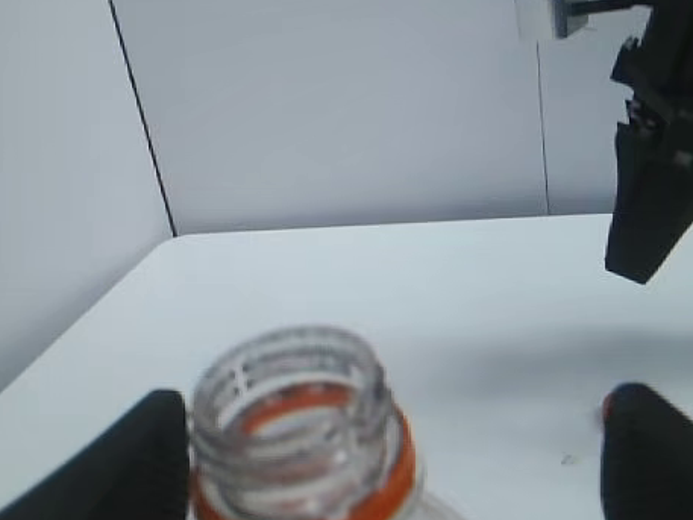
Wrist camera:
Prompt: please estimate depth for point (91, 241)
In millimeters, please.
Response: 705 millimeters.

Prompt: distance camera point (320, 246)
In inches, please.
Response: 26.7 inches.

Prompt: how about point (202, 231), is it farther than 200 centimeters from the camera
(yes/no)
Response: No.

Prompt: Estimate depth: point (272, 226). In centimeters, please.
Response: 79.3 centimeters.

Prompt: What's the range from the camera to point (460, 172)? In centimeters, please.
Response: 70.7 centimeters.

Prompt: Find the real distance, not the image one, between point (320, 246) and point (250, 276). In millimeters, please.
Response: 72 millimeters.

